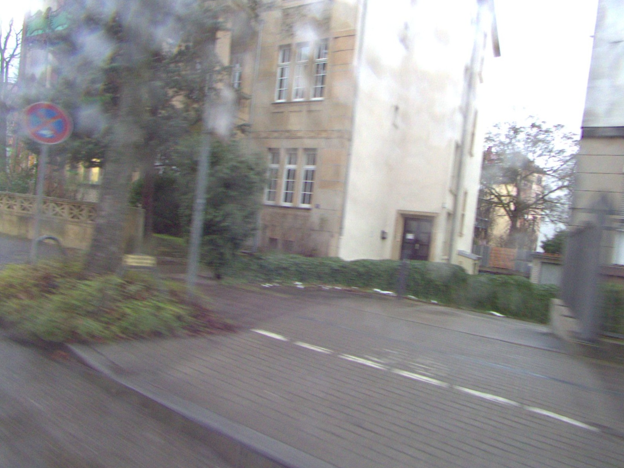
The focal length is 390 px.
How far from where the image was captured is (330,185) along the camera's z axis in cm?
1458

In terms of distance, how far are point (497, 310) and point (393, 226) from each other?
633 centimetres

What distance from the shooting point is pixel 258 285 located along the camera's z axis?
354 inches

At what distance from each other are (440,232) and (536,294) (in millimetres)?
4910

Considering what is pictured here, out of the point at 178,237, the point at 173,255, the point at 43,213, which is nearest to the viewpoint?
the point at 173,255

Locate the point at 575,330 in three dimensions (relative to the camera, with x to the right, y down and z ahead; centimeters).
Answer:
(425, 149, 602)

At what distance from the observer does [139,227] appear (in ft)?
35.8

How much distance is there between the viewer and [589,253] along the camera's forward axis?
651 centimetres

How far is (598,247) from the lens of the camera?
562cm

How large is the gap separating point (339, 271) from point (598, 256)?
6414mm

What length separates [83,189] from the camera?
15.9 metres

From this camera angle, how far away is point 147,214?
11.9 metres

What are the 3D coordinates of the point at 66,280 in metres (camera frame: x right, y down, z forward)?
(-3.21, 0.59, 5.30)

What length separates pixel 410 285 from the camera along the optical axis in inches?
490

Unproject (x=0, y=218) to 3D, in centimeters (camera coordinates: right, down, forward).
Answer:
(-1077, -49, 1418)

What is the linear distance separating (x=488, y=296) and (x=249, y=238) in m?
10.2

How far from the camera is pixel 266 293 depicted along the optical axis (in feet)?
26.2

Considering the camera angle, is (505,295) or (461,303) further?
(505,295)

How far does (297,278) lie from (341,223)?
502 centimetres

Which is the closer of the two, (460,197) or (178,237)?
(178,237)

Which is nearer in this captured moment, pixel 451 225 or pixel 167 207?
pixel 167 207

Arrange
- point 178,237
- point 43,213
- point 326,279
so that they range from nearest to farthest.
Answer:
point 326,279 → point 43,213 → point 178,237

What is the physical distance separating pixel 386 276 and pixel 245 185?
5.37 meters
